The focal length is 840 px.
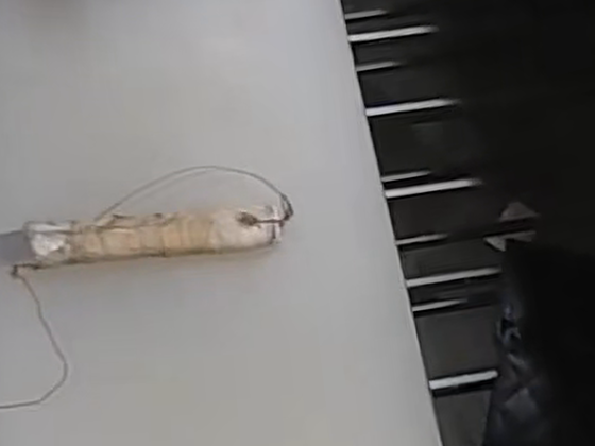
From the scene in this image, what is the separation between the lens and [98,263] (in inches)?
18.36

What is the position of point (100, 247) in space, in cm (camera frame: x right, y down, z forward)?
(-10.8, 1.4, 46.2)

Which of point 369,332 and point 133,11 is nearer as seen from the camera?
point 369,332

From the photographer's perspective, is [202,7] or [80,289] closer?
[80,289]

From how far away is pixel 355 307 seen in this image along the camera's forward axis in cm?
48.2

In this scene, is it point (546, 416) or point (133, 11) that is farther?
point (133, 11)

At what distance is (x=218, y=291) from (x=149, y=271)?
40 millimetres

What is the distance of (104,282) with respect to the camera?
0.469 meters

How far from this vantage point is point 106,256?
463 mm

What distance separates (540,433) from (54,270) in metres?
0.285

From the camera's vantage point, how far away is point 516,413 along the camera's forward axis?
1.560ft

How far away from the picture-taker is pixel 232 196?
47.6 centimetres

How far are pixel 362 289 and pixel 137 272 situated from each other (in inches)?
5.03

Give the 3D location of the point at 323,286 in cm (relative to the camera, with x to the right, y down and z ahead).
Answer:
(1.5, 3.6, 48.4)

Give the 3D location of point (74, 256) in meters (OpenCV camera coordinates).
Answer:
(-0.122, 0.018, 0.462)

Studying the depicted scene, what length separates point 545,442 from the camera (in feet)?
1.549

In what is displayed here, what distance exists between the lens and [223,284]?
1.577 feet

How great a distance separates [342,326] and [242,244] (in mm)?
75

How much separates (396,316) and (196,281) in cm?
11.6

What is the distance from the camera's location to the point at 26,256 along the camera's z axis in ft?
1.526
